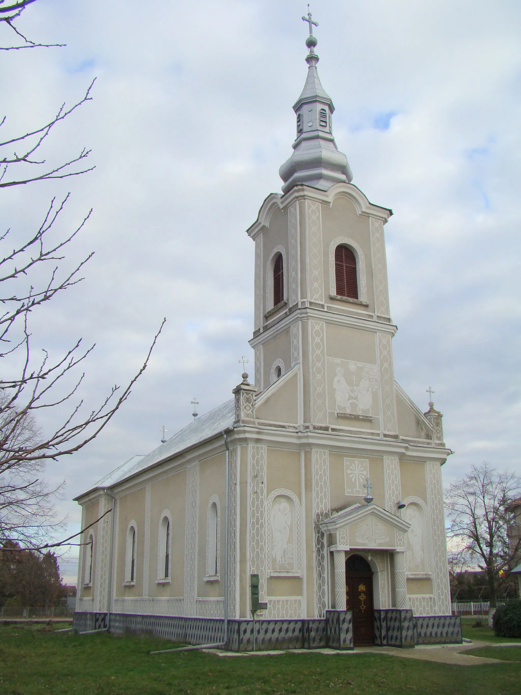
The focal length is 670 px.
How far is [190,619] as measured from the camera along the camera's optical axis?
21.5 meters

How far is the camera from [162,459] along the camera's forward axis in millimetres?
25750

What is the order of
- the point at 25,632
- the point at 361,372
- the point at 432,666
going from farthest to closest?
1. the point at 25,632
2. the point at 361,372
3. the point at 432,666

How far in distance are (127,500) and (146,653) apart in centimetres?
1173

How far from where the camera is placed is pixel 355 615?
20.5m

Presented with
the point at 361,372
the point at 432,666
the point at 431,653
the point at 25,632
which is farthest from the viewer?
the point at 25,632

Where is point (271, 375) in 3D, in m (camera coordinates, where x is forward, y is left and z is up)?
(24.25, -0.40, -1.01)

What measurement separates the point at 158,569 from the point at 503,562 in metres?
20.8

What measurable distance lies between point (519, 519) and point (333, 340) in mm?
39679

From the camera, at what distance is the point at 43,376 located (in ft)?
17.0

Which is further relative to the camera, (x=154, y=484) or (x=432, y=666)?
(x=154, y=484)

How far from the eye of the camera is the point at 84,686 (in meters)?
13.2

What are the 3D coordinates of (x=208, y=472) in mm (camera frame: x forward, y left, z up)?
(22234, 1716, -4152)

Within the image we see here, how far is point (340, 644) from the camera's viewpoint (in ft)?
61.5

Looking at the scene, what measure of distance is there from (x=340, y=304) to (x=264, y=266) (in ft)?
13.1

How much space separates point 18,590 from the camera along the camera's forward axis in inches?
2408

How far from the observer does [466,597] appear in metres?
52.0

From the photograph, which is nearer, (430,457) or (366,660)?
(366,660)

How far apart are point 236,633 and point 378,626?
16.0 ft

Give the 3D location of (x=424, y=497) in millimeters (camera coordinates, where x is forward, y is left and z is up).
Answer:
(23344, -5725, -5249)

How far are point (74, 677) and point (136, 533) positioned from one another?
13.7 meters

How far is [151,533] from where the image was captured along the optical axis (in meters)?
26.6

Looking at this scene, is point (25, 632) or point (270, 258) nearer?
point (270, 258)
